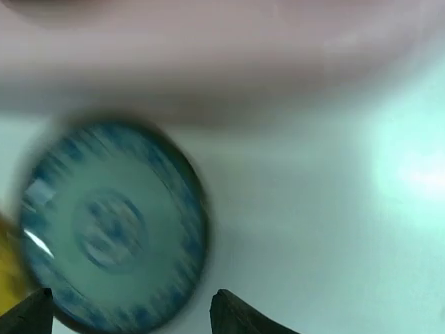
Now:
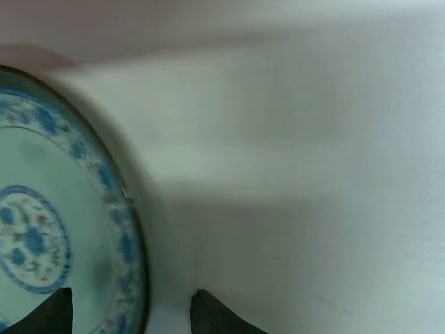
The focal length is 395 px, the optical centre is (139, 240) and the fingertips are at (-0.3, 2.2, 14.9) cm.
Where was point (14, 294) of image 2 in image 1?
[82, 266]
